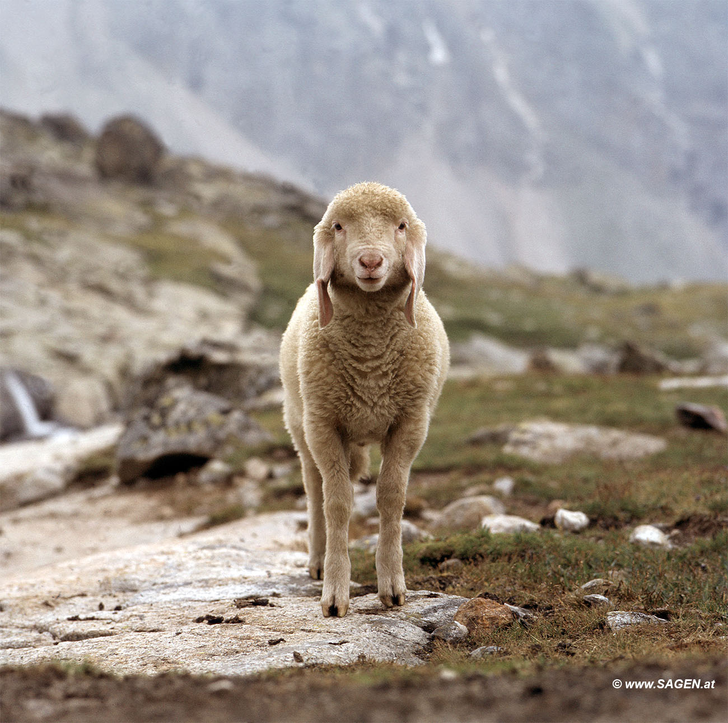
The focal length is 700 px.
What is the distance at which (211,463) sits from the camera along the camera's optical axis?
15609 mm

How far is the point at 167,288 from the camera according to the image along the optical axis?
64.1m

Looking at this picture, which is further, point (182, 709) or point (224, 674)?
point (224, 674)

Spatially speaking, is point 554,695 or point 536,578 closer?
point 554,695

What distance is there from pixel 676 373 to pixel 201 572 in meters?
25.2

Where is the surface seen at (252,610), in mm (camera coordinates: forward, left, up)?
(6129, 969, -2172)

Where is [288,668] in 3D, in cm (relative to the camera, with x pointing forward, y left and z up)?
(451, 49, -197)

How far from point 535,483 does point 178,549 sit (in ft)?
20.3

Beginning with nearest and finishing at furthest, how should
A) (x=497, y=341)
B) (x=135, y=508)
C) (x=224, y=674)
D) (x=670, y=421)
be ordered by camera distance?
(x=224, y=674)
(x=135, y=508)
(x=670, y=421)
(x=497, y=341)

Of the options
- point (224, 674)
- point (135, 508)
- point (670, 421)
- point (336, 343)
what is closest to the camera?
point (224, 674)

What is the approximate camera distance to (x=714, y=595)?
6051mm

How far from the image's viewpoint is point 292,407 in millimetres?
7695

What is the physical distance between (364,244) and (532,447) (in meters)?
10.0

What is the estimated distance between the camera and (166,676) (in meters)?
3.97

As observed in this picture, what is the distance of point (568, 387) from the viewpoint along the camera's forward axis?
24.0 m

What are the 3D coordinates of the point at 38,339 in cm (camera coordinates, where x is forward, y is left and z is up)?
(4291, 1987, 133)

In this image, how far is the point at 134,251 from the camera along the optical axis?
77.1 m

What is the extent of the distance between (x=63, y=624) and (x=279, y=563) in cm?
255

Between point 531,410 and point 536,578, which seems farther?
point 531,410

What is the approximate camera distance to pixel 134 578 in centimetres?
754

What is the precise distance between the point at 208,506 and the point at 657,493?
26.2ft

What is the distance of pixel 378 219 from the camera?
19.4 ft

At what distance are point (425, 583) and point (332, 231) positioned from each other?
358 centimetres
